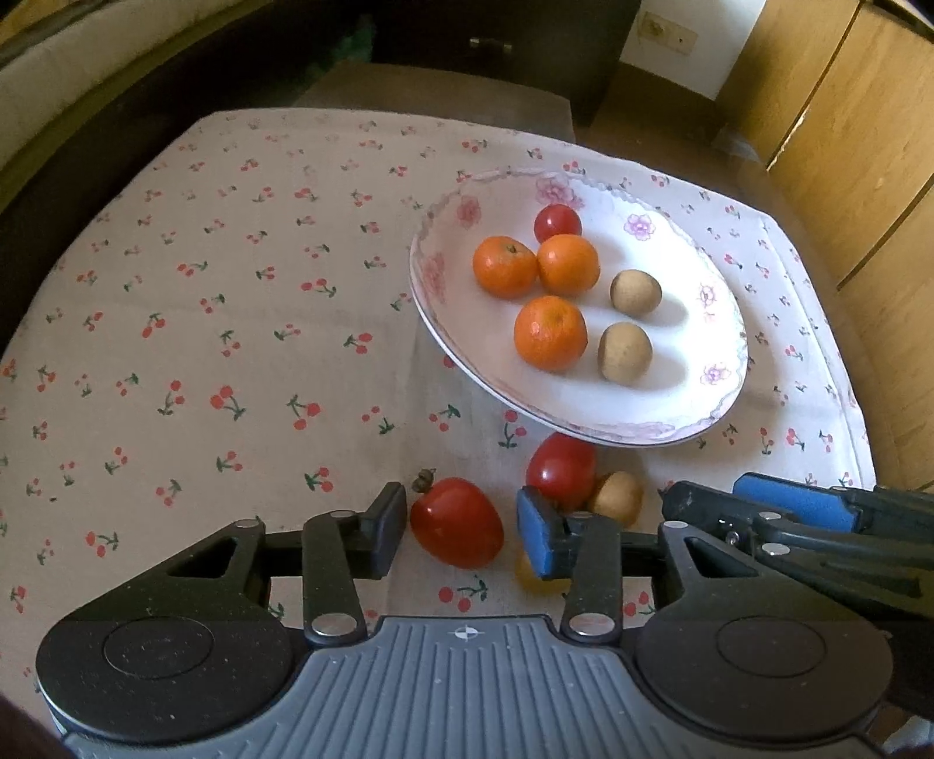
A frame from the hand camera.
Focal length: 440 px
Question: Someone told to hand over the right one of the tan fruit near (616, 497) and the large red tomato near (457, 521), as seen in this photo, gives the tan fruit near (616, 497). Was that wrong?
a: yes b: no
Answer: b

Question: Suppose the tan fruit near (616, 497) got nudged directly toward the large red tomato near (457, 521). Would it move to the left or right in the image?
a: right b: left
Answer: b

